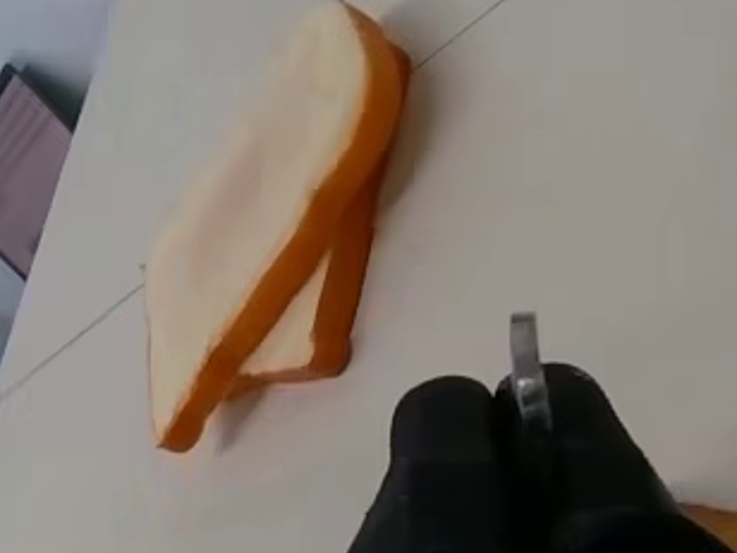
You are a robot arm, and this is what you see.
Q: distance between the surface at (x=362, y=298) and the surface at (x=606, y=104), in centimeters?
approximately 9.2 centimeters
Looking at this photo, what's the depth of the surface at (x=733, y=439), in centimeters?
approximately 14.3 centimeters
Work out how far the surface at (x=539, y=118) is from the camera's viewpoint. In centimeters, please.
approximately 22.5 centimeters
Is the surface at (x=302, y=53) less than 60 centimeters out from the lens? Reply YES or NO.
YES
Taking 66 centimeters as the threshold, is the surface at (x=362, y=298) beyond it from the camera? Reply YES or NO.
NO
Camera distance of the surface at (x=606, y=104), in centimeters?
approximately 20.4 centimeters
